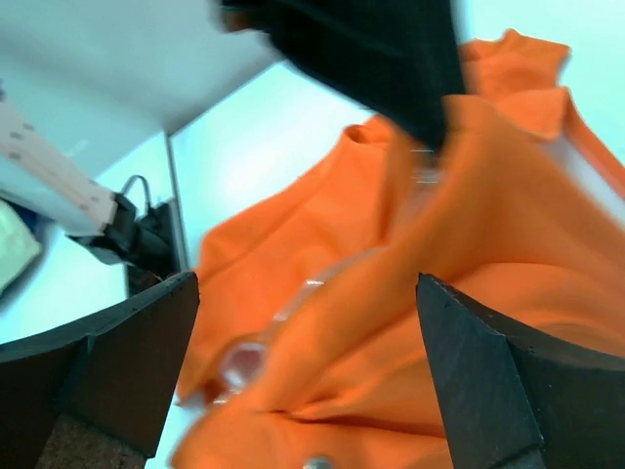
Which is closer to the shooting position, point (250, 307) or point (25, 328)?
point (250, 307)

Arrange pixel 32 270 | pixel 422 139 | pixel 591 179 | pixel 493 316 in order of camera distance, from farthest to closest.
pixel 32 270 → pixel 591 179 → pixel 422 139 → pixel 493 316

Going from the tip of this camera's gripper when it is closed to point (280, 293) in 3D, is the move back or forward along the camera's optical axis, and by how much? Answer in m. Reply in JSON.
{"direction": "forward", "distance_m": 0.326}

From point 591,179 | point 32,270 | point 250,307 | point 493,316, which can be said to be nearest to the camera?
point 493,316

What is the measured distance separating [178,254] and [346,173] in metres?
0.31

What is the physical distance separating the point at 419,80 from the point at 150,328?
11.4cm

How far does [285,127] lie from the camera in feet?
2.08

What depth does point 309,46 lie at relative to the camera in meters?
0.15

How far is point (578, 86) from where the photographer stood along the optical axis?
0.44 m

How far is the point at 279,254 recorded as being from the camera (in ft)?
1.62

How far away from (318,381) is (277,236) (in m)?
0.30

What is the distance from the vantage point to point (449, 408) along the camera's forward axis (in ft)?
0.37

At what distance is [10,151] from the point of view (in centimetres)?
37.0

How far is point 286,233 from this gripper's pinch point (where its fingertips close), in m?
0.35

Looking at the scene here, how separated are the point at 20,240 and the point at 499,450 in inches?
35.90

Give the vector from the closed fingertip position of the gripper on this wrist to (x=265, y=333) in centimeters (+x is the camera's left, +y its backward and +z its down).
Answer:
(6.0, -30.2, 10.1)

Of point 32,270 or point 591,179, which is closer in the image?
point 591,179

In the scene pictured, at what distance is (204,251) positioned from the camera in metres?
0.51

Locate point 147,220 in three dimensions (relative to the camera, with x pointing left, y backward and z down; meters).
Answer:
(0.303, -0.670, -0.020)

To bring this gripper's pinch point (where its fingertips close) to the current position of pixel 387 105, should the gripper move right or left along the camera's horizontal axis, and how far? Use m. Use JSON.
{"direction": "right", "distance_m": 0.030}

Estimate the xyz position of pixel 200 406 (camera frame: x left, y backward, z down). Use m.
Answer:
(0.151, -0.477, 0.219)

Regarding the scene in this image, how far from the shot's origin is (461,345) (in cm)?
10.2

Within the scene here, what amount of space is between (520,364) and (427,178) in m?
0.10

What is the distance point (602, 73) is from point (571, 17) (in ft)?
0.35

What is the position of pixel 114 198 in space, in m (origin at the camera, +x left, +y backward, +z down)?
(0.280, -0.516, -0.045)

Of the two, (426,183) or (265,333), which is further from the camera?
(265,333)

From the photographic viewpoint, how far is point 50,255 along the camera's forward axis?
784 mm
